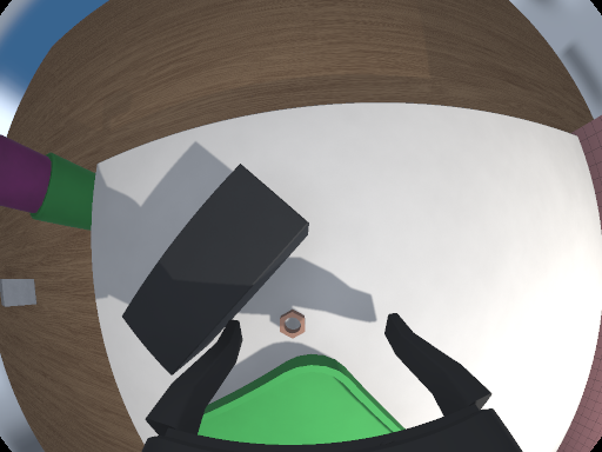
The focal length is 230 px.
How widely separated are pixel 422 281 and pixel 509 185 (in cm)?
14.2

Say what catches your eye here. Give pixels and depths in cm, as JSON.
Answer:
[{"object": "nut", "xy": [288, 330], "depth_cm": 14.1}, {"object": "block", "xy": [213, 268], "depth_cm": 9.7}]

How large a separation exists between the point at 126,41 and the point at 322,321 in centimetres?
243.2

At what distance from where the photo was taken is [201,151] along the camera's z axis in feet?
0.538

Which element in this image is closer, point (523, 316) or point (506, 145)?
point (523, 316)

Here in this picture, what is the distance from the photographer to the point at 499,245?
148 millimetres

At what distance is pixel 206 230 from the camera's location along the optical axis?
9.9 centimetres

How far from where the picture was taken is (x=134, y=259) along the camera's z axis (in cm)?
15.3

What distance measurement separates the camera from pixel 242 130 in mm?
166

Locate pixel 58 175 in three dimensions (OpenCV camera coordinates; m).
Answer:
(-0.293, -0.060, 0.158)

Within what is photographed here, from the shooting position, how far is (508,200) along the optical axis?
6.04 inches

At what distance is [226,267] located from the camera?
0.097 metres

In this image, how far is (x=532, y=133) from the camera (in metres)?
0.164

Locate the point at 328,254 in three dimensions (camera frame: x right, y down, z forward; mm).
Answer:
(18, 19, 151)

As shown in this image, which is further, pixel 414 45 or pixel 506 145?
pixel 414 45

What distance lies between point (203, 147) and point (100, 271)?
0.152 metres

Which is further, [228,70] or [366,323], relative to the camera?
[228,70]

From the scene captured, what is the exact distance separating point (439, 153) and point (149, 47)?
1.936 meters
